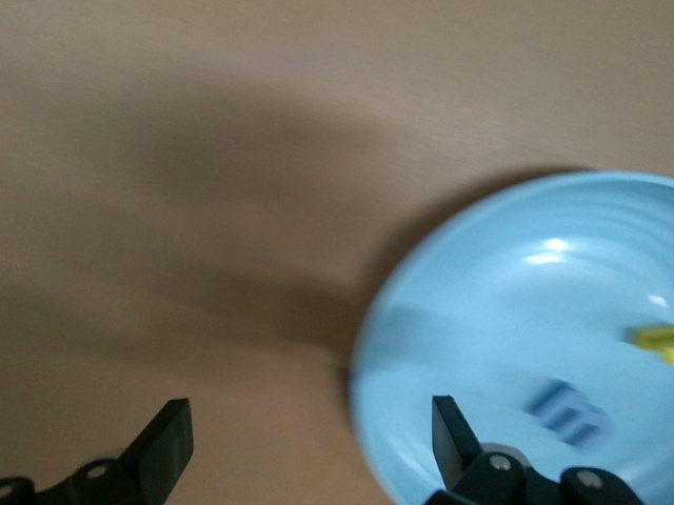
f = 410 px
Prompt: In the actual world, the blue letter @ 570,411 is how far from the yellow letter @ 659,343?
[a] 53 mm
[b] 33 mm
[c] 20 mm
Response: [a] 53 mm

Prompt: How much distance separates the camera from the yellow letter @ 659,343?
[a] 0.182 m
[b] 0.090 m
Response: [a] 0.182 m

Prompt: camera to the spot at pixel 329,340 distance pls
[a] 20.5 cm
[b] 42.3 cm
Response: [a] 20.5 cm

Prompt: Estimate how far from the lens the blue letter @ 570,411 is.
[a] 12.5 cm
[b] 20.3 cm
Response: [b] 20.3 cm

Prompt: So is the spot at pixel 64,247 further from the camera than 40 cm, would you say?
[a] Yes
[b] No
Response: [b] No

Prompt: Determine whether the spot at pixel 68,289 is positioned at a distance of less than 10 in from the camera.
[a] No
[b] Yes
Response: [b] Yes

